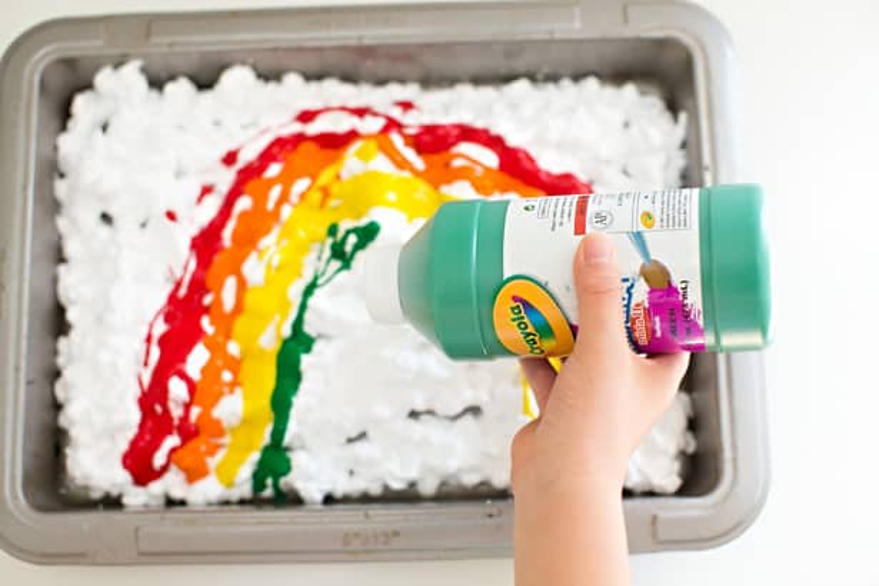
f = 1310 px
The photo places the crayola paint bottle seen at <532, 273> at a depth of 21.9 inches.
The estimated width of the crayola paint bottle seen at <532, 273> is 2.6 inches.
The real-world width of the white bottle label is close to 3.3 inches.
The actual length of the crayola paint bottle seen at <532, 273> is close to 6.7 inches.
